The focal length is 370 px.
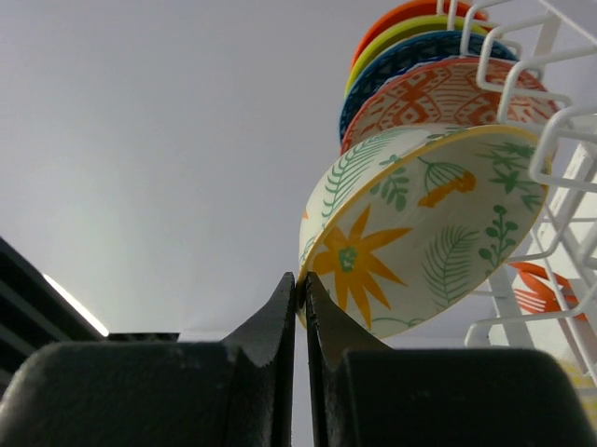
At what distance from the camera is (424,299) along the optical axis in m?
0.200

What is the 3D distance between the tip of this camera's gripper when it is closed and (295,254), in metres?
0.698

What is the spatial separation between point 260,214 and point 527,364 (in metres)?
0.741

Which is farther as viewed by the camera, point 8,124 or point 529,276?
point 8,124

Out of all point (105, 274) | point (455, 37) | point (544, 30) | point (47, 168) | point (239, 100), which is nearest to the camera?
point (455, 37)

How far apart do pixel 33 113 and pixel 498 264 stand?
764 mm

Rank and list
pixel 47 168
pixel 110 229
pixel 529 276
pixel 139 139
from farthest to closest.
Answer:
pixel 110 229
pixel 47 168
pixel 139 139
pixel 529 276

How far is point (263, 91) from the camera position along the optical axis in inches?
22.44

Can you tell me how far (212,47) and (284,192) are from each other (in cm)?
28.2

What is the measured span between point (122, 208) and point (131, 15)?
1.351 ft

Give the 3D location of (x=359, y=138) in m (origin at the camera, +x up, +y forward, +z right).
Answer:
(0.055, 0.222, 0.032)

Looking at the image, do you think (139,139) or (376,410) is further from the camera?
(139,139)

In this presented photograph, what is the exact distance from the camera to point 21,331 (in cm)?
182.7

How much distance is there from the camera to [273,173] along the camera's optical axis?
2.241 feet

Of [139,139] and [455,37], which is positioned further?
[139,139]

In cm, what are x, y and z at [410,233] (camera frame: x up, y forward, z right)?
(-0.2, 19.3, 5.5)

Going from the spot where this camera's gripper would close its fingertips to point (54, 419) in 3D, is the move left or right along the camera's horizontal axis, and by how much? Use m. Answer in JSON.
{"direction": "left", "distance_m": 0.019}

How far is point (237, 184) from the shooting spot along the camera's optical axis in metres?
0.711

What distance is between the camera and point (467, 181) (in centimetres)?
17.0

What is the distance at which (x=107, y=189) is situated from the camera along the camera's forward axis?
0.756 meters

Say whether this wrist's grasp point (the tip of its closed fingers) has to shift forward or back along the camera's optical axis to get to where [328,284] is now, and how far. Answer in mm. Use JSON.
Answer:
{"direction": "forward", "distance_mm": 31}

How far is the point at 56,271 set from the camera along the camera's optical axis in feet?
3.311

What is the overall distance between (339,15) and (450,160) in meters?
0.406

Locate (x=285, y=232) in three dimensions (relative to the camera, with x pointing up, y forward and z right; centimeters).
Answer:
(-0.7, 79.5, -4.3)

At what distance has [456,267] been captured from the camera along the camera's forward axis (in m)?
0.197

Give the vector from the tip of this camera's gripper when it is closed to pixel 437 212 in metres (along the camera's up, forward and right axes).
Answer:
(0.026, 0.037, 0.069)

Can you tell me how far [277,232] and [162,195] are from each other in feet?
0.817
